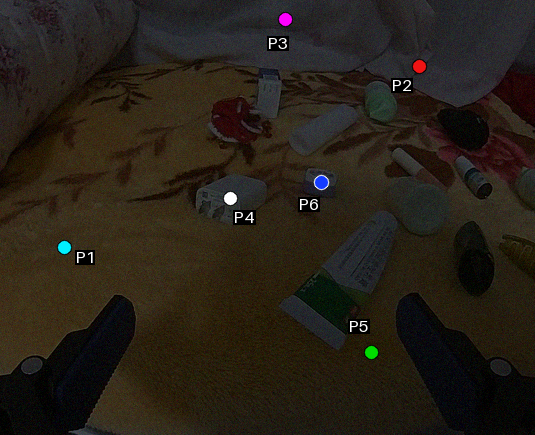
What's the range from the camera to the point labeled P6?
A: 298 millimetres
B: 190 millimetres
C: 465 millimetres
A

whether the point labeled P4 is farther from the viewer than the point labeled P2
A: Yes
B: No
B

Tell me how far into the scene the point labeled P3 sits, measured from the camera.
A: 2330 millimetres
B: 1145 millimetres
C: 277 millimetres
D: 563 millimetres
D

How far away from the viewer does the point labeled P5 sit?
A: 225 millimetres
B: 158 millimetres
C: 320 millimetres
B

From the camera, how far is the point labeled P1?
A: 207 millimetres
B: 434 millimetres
A

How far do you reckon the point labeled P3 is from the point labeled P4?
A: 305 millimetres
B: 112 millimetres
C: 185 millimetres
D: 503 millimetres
D

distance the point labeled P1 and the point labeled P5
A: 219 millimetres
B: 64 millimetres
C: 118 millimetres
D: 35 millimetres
A

